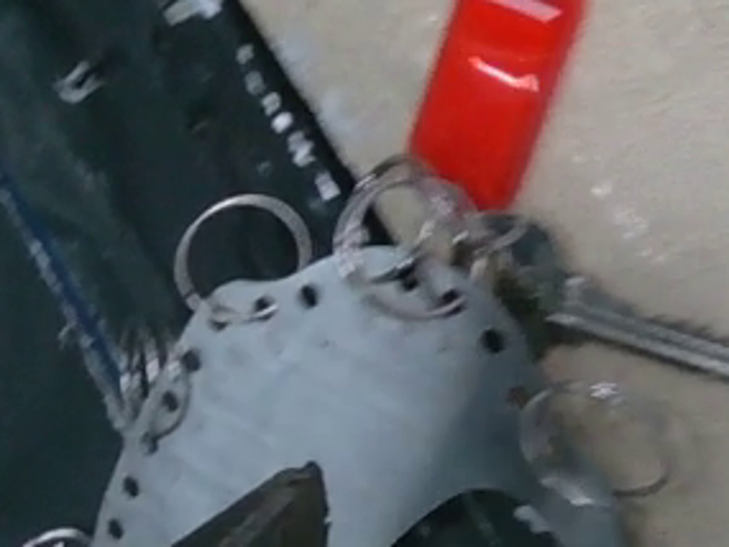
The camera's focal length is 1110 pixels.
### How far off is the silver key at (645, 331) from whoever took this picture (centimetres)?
Approximately 16.7cm.

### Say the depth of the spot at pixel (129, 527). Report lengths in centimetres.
Approximately 22.0cm.

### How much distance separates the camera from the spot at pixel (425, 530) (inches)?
Approximately 7.5in.

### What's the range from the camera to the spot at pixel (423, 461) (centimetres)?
Approximately 18.8cm.

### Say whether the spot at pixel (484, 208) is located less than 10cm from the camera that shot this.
No.

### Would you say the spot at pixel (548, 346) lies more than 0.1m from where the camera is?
Yes.

